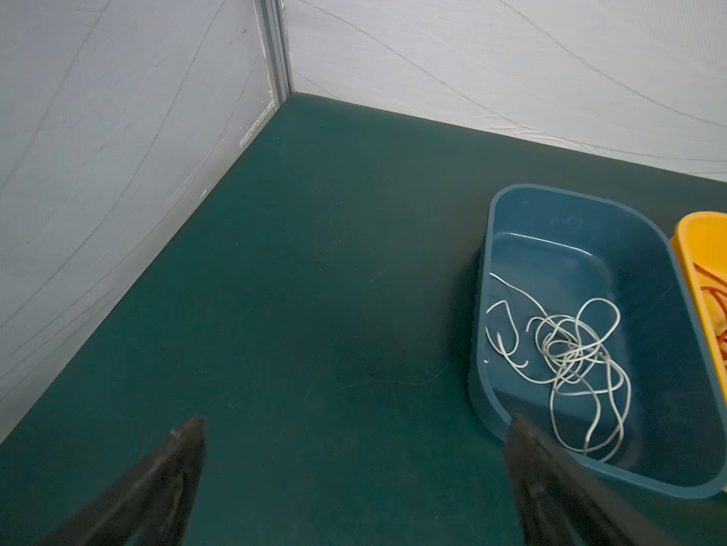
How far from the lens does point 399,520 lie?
0.767ft

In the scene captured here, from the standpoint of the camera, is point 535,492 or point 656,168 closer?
point 535,492

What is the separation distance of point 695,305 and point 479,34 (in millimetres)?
383

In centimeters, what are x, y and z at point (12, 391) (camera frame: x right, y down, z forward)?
(-31.9, 10.1, 27.0)

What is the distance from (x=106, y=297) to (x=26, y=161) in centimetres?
14.6

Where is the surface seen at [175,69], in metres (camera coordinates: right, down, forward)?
(-0.220, -0.223, 0.343)

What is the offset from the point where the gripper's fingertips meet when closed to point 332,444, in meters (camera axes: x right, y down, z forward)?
(-0.022, 0.085, 0.162)

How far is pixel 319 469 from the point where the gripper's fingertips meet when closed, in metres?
0.184

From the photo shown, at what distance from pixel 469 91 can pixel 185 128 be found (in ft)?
1.365

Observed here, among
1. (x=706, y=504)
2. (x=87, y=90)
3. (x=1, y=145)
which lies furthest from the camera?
(x=87, y=90)

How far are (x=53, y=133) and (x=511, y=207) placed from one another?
44.3cm

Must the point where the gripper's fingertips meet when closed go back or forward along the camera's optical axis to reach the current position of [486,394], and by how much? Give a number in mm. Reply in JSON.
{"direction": "forward", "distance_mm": 122}

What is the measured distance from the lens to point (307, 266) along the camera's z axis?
1.145 feet

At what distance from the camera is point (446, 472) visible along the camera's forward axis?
0.250m

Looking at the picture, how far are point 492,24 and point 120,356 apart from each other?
572mm

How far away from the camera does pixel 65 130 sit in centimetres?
25.6

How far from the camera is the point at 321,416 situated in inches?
10.55

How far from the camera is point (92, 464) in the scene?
24.3cm

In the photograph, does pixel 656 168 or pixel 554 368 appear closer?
pixel 554 368

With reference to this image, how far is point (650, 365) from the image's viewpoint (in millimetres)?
270

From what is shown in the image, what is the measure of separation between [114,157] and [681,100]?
68.8 centimetres

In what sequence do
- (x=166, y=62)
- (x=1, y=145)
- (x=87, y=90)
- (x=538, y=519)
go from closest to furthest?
(x=538, y=519), (x=1, y=145), (x=87, y=90), (x=166, y=62)

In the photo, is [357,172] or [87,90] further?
[357,172]

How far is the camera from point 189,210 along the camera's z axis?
421mm

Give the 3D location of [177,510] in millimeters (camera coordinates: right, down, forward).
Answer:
(-50, 60, 83)

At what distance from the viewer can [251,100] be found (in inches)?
19.34

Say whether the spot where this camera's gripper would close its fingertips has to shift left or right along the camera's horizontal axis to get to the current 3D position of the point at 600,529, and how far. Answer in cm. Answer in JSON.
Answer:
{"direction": "right", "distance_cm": 5.2}
